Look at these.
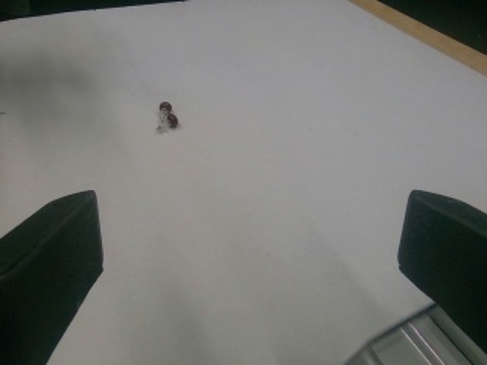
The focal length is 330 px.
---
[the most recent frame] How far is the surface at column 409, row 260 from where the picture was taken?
3.7 inches.
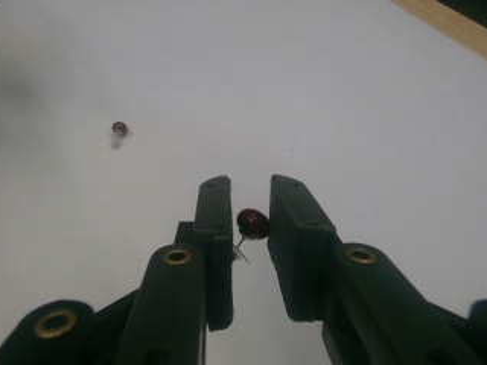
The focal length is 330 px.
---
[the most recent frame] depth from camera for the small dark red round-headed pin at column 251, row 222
3.7 inches.
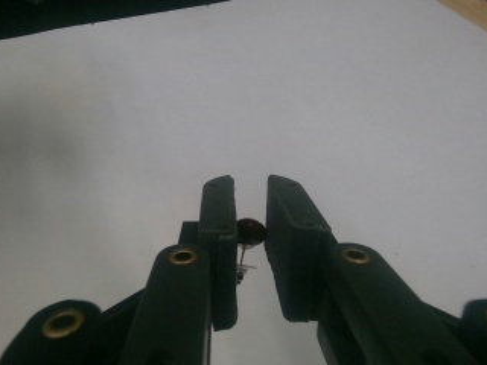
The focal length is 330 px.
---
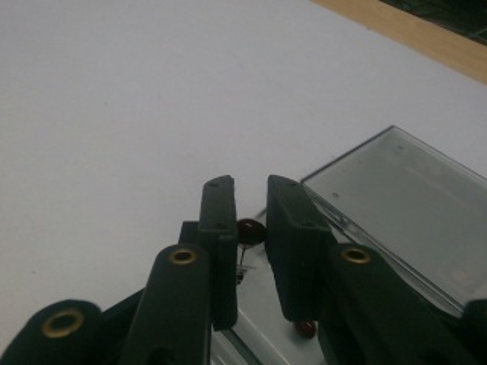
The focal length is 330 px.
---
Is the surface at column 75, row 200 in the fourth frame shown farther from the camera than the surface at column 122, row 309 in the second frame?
Yes.
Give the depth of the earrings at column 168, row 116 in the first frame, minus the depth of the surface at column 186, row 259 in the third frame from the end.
8.7 inches.
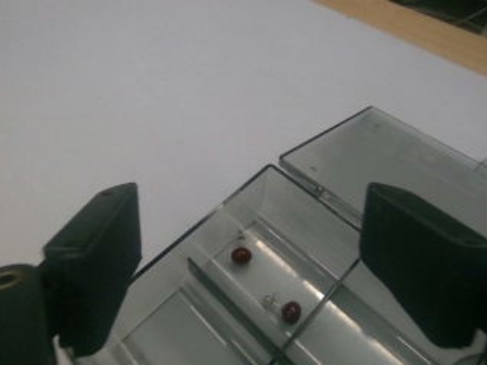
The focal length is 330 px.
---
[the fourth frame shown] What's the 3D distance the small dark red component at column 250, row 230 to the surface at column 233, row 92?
7.2 inches.
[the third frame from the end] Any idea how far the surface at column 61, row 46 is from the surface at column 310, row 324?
12.8 inches.
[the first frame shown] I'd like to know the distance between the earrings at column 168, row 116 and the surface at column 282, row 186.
4.7 inches.
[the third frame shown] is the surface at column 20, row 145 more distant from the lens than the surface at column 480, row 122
No.
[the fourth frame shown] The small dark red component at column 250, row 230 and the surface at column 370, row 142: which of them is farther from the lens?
The surface at column 370, row 142.
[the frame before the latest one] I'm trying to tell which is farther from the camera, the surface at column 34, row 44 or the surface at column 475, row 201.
The surface at column 34, row 44.
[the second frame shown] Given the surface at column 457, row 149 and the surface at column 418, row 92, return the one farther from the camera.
The surface at column 418, row 92.
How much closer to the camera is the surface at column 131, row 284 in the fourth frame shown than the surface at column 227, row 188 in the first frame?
3.1 inches.
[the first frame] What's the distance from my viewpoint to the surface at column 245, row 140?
11.2 inches.
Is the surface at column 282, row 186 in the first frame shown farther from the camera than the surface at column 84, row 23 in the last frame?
No.
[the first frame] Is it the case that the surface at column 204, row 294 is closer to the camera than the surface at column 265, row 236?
Yes.
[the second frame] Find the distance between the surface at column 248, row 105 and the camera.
11.0 inches.
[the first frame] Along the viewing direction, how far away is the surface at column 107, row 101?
12.0 inches.
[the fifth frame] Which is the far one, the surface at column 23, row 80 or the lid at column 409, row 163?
The surface at column 23, row 80.
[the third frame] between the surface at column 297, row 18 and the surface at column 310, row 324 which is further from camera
The surface at column 297, row 18.
